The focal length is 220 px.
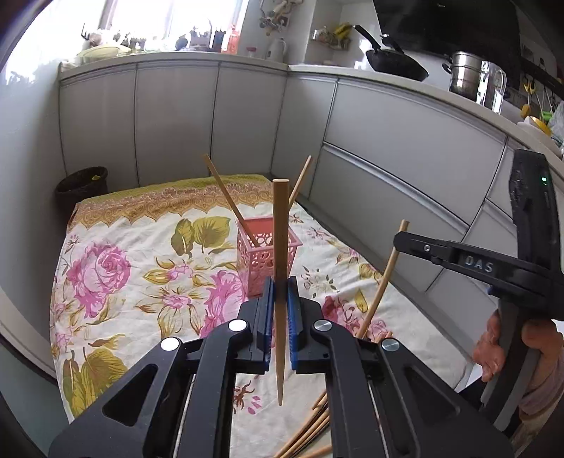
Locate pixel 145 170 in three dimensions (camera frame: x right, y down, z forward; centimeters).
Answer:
(-67.7, -29.9, 89.3)

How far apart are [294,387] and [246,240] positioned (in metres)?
0.20

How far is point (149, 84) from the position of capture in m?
0.66

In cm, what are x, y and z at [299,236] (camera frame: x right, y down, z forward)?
(3.9, 1.2, 48.2)

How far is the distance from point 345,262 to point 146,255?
1.280 ft

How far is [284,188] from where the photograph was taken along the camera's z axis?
0.10 meters

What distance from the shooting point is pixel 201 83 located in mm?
802

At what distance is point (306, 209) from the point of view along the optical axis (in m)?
1.21

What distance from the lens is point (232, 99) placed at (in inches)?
37.08

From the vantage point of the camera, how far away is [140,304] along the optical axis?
26.6 cm

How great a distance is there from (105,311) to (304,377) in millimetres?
306

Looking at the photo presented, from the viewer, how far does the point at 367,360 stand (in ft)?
0.20

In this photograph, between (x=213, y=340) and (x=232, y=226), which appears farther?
(x=232, y=226)

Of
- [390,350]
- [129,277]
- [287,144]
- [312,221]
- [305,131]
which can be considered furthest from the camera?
[287,144]

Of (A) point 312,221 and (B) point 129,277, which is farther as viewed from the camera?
(A) point 312,221

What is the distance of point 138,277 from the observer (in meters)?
0.30

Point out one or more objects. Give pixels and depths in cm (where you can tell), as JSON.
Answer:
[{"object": "dark bin", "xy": [83, 183]}, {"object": "pink basket", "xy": [262, 261], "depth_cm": 29.1}, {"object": "floral cloth", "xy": [116, 267], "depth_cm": 30.0}]

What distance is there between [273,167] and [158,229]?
1028 mm
